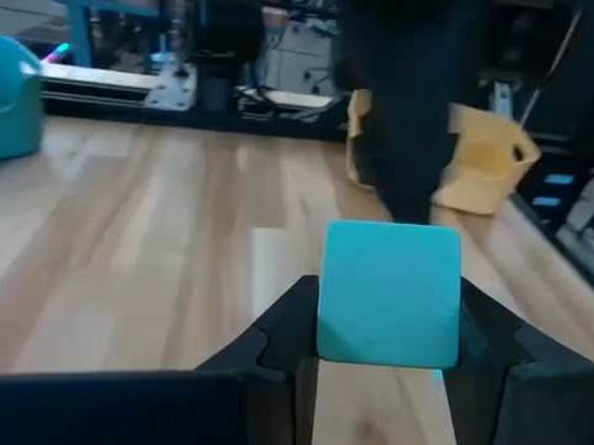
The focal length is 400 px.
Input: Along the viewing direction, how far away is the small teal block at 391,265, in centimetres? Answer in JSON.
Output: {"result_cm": 8.7}
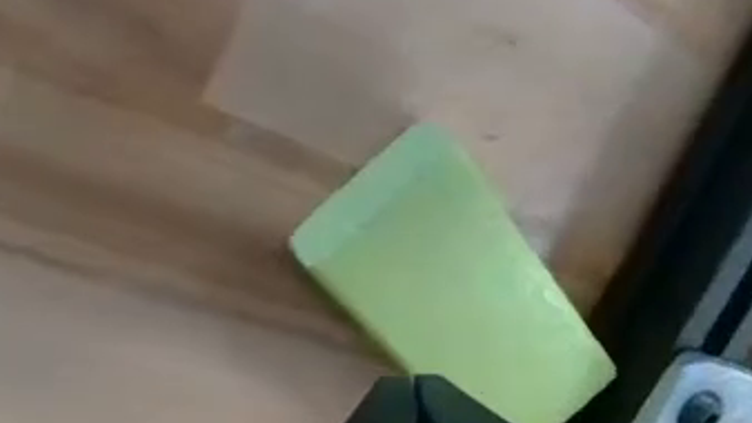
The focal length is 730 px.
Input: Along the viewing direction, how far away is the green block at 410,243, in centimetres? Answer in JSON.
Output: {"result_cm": 12.1}
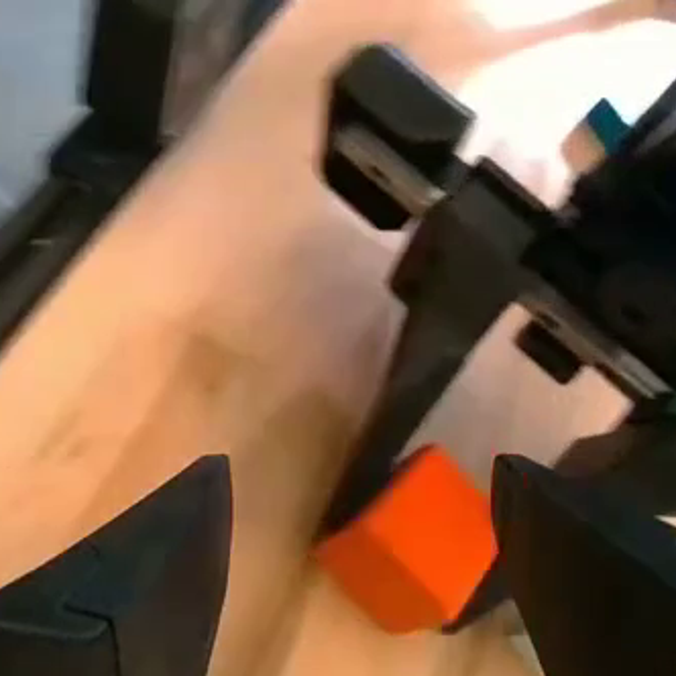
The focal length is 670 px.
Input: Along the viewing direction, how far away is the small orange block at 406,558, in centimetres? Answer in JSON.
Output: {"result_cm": 14.7}
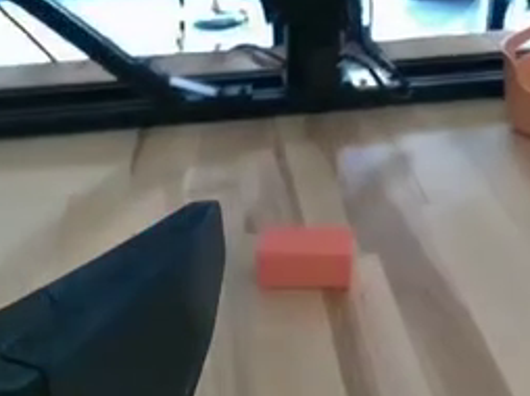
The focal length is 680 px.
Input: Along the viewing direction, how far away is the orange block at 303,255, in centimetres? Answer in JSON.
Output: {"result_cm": 42.5}
